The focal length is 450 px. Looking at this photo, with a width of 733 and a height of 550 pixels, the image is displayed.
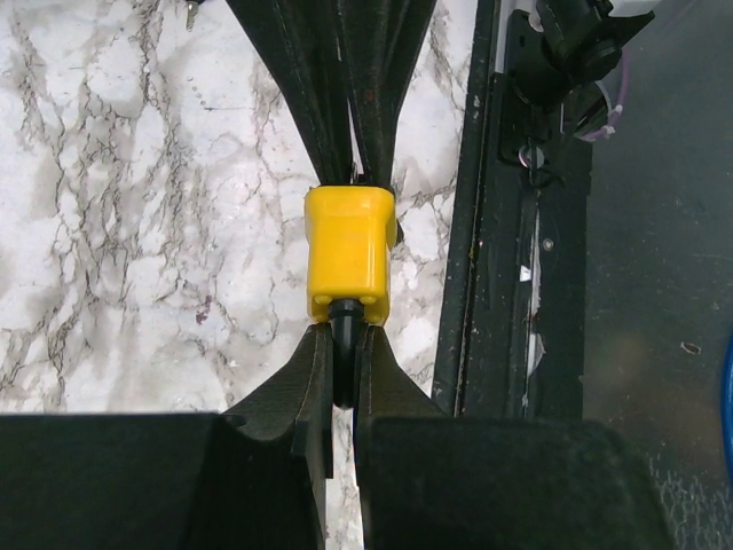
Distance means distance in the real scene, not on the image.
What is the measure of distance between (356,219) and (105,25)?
42.2cm

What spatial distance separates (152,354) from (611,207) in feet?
1.59

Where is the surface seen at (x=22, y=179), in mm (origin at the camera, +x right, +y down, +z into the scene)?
(-284, -83, 362)

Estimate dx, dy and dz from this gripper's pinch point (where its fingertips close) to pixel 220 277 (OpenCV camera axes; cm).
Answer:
(-12.1, -2.1, 23.4)

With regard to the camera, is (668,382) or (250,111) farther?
(668,382)

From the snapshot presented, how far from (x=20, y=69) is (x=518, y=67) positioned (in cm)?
47.8

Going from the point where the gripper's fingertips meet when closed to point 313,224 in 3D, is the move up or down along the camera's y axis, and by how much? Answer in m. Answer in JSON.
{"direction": "up", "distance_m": 0.035}

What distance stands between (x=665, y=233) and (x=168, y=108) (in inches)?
21.29

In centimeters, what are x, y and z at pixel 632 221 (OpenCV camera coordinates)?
(29.5, -6.6, 50.0)

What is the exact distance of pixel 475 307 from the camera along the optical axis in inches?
17.16

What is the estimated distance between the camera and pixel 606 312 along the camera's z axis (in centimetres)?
46.6

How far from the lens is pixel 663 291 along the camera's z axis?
49.0 centimetres

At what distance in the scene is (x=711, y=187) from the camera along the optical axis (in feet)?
1.77

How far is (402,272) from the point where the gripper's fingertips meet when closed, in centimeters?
27.9

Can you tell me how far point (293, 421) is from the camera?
0.07m

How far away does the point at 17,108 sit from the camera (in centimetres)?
37.3

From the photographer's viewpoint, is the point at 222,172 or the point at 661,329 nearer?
the point at 222,172

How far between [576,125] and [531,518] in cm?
56.7

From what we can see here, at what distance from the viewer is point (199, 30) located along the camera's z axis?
428mm

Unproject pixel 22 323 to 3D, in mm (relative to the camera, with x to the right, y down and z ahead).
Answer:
(-267, 33, 340)

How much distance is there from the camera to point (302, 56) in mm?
121

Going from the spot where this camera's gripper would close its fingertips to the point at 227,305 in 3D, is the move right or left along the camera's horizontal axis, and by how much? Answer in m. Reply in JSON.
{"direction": "left", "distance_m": 0.114}

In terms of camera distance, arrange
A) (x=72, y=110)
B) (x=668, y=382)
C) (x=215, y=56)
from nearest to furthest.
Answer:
(x=72, y=110) → (x=215, y=56) → (x=668, y=382)

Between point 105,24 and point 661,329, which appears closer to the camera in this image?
point 105,24

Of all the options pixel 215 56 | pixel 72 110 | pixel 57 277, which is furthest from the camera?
pixel 215 56

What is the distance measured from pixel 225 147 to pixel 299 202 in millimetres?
84

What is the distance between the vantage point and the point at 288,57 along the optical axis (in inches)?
4.78
